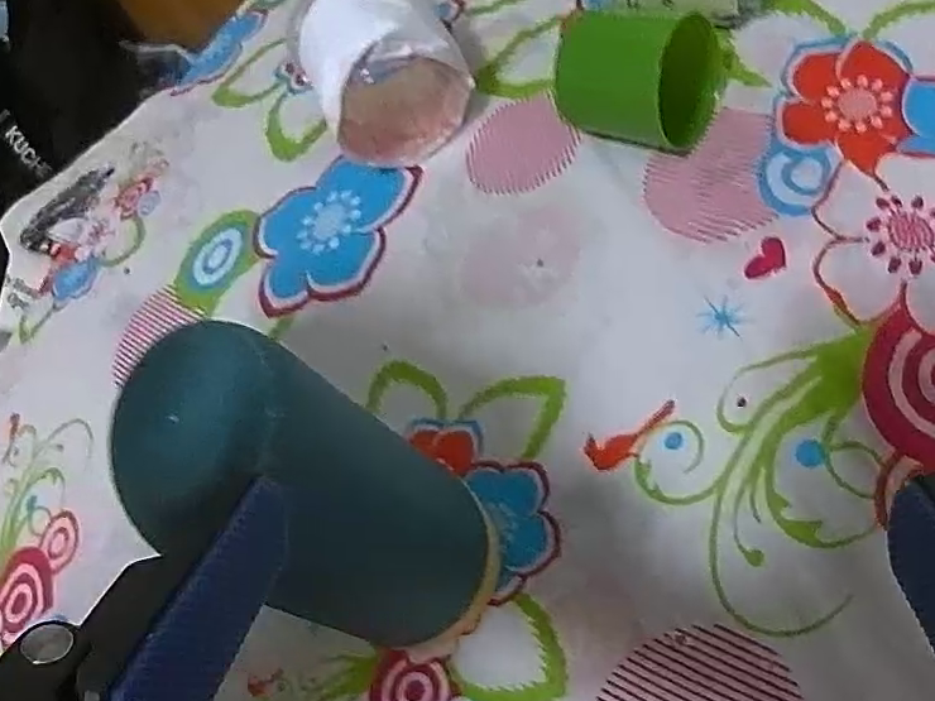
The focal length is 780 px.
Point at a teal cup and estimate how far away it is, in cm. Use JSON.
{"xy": [391, 542], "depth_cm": 17.4}
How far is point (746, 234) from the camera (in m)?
0.267
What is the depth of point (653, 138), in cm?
28.1
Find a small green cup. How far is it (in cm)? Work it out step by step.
Position in the image: (637, 80)
Edges: (636, 143), (639, 16)
Size in pixels = sqrt((639 - 636)^2 + (143 - 16)^2) = 127 px
Actual size ≈ 4.7 cm
Depth = focal length * actual size / size in pixels = 780 * 4.7 / 127 = 28.9 cm
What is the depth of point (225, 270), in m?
0.343
